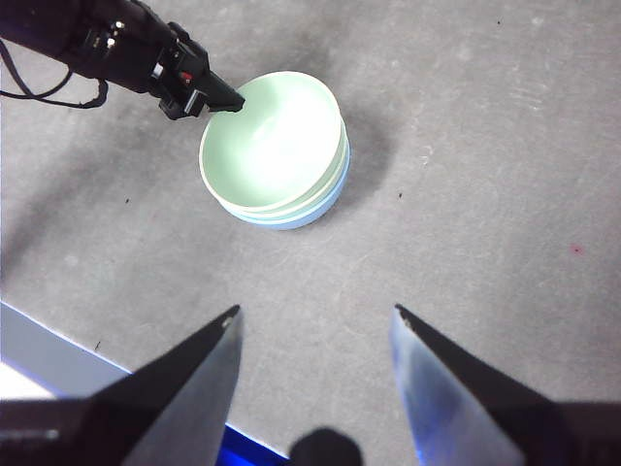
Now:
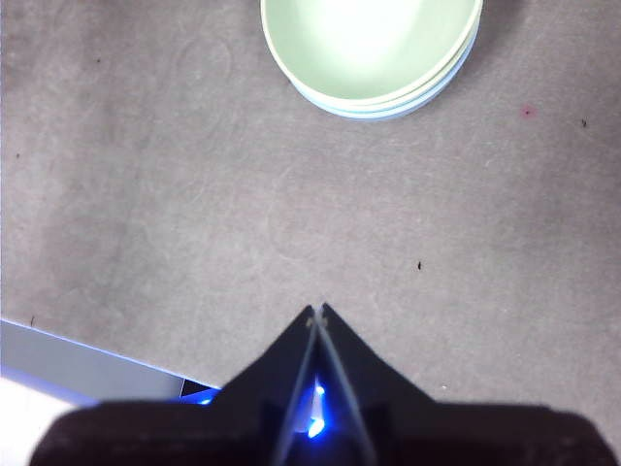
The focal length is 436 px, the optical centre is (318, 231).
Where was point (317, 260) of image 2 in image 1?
[379, 338]
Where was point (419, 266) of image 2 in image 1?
hidden
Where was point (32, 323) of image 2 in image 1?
[96, 348]
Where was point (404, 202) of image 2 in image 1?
[464, 302]
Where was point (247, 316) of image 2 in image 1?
[305, 379]
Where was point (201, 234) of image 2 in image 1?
[277, 296]
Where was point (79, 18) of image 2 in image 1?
hidden
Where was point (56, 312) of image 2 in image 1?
[124, 341]
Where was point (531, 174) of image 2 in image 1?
[578, 299]
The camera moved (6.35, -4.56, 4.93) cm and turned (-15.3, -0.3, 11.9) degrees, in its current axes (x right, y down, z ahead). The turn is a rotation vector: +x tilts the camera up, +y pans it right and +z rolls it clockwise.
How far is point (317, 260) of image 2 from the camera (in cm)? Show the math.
Same point in image 1: (379, 338)
Lens distortion: small
Corrected for the turn = (379, 338) rotated by (15.3, 0.3, -11.9) degrees = (388, 206)
Disparity in x = 388 - 317 = 71 px
Pixels from centre = 388 - 318 = 70 px
Depth = (focal length * move right - pixels from centre * move ahead) / disparity = (436 * 6.35 - 70 * 4.93) / 71 = (2768.6 - 345.1) / 71 = 2423.5 / 71 = 34.1 cm
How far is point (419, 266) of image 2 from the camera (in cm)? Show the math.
Same point in image 1: hidden, so can't triangulate
Depth by eye ~ 32.3 cm
